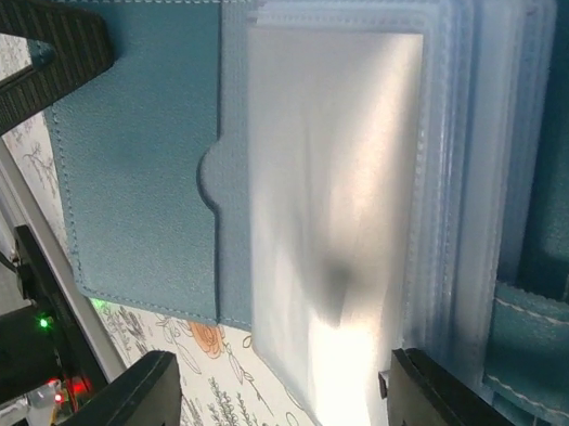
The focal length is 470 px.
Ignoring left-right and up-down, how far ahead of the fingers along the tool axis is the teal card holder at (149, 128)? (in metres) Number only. 0.065
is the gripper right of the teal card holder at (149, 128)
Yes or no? yes
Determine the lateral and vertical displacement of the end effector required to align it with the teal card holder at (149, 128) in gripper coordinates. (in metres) left by 0.044 and up by 0.033
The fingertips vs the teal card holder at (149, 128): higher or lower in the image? lower
